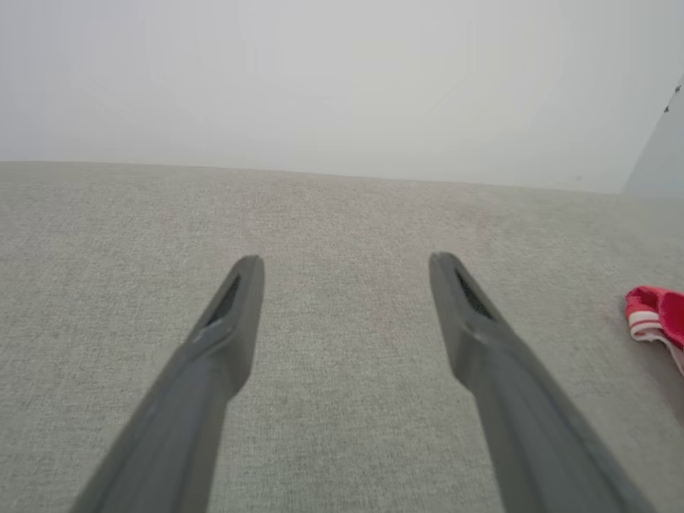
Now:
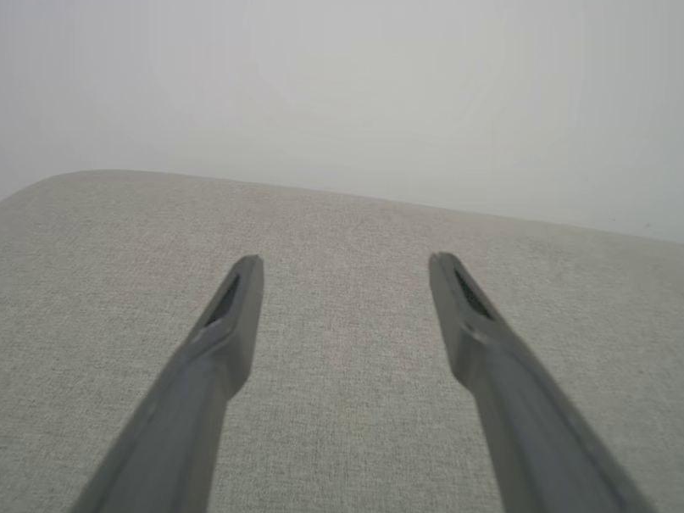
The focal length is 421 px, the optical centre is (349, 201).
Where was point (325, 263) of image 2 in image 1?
[215, 257]
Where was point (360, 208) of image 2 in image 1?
[268, 185]
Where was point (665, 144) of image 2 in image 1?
[593, 93]
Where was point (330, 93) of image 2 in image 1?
[232, 55]
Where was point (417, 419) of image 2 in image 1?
[316, 449]
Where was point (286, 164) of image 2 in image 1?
[190, 140]
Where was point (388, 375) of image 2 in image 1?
[282, 395]
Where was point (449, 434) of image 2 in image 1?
[355, 464]
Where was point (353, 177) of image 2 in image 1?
[269, 150]
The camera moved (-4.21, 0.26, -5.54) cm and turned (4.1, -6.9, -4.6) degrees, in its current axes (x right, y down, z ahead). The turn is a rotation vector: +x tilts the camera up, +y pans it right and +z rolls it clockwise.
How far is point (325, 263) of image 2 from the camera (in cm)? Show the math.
Same point in image 1: (215, 257)
Lens distortion: small
Without the rotation = (215, 257) rotated by (-4.1, 6.9, 4.6) degrees = (263, 277)
Shift in x = 263 - 325 = -62 px
Pixels from centre = 263 - 349 = -86 px
Depth = (focal length * move right - pixels from centre * move ahead) / shift = (421 * (-4.21) - (-86) * (-5.54)) / (-62) = (-1772.41 - 476.44) / (-62) = -2248.85 / (-62) = 36.3 cm
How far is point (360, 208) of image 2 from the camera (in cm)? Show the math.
Same point in image 1: (268, 185)
Lens distortion: small
Without the rotation = (268, 185) rotated by (-4.1, 6.9, 4.6) degrees = (320, 211)
Shift in x = 320 - 360 = -40 px
Pixels from centre = 320 - 349 = -29 px
Depth = (focal length * move right - pixels from centre * move ahead) / shift = (421 * (-4.21) - (-29) * (-5.54)) / (-40) = (-1772.41 - 160.66) / (-40) = -1933.07 / (-40) = 48.3 cm
